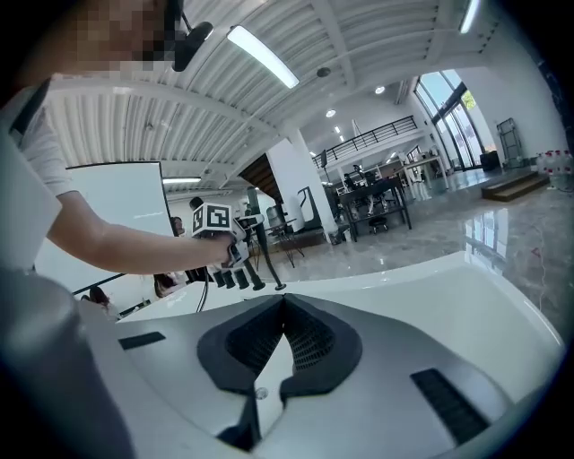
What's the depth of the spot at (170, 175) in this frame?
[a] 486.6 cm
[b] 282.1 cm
[b] 282.1 cm
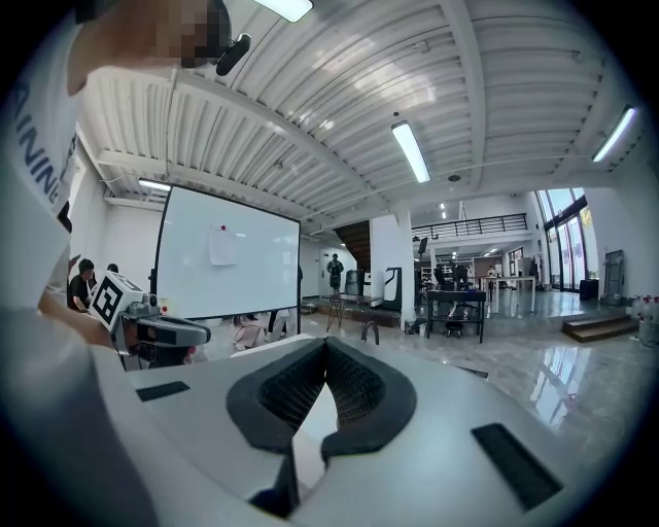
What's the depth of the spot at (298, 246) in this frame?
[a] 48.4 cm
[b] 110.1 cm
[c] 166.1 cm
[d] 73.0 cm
[c] 166.1 cm
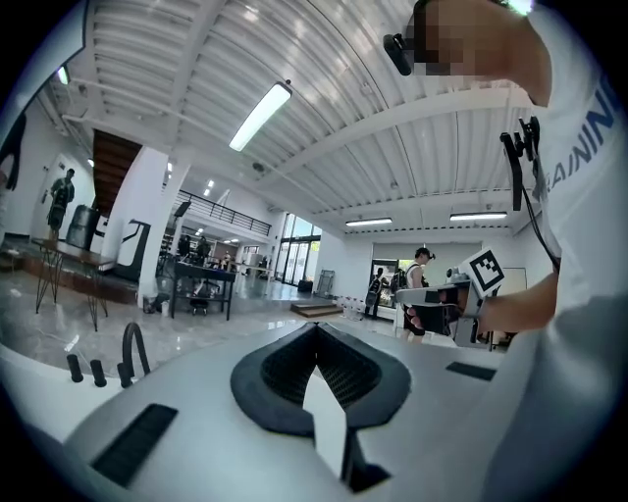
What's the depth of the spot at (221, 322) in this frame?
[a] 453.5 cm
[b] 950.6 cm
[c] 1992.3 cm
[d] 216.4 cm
[d] 216.4 cm
